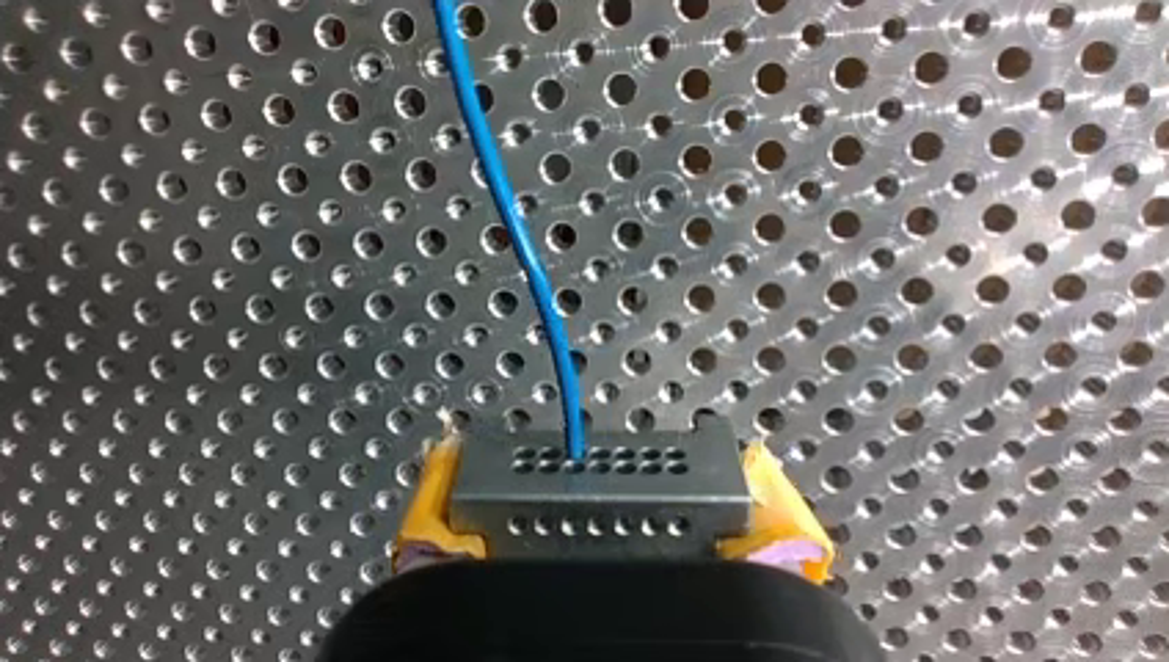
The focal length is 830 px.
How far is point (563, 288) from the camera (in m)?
0.25
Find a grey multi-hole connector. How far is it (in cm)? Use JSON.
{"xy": [638, 503], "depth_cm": 12.1}
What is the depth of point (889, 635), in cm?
28.2
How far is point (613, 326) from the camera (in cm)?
25.2
